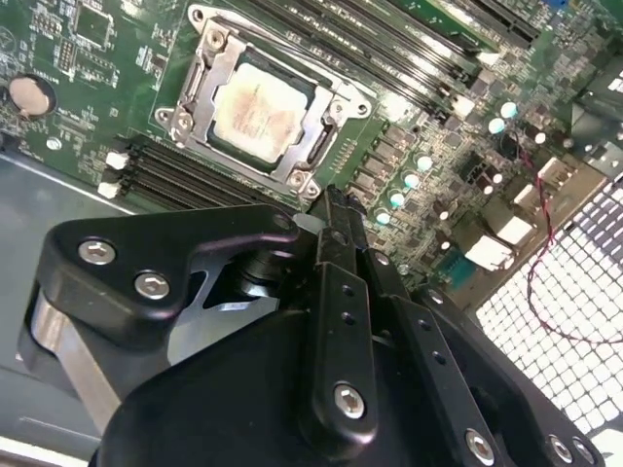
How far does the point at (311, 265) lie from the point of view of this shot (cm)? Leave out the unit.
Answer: 11
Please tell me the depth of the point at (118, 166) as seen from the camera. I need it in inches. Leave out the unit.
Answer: 8
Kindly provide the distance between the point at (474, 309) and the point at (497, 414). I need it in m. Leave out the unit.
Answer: 0.15
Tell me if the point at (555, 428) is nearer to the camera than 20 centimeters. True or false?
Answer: True.
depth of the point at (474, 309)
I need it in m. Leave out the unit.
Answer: 0.23
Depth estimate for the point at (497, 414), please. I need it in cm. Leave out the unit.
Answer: 9
